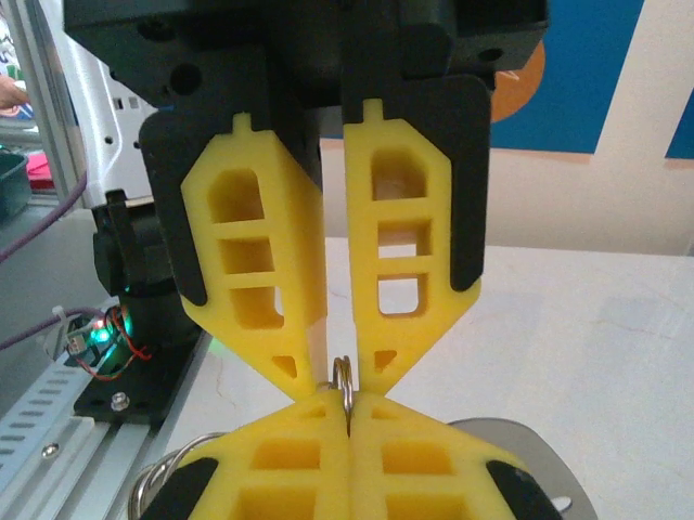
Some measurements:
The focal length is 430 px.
more distant of the spot at pixel (688, 365) / the spot at pixel (80, 415): The spot at pixel (688, 365)
depth at the spot at pixel (460, 270): 3.3 inches
the spot at pixel (232, 171) distance to camera: 3.2 inches
the spot at pixel (92, 135) observed depth: 11.6 inches
camera depth of the spot at pixel (409, 163): 3.1 inches
range to the spot at pixel (195, 135): 3.1 inches
the spot at pixel (195, 135) ↔ the spot at pixel (460, 270) distance: 2.2 inches
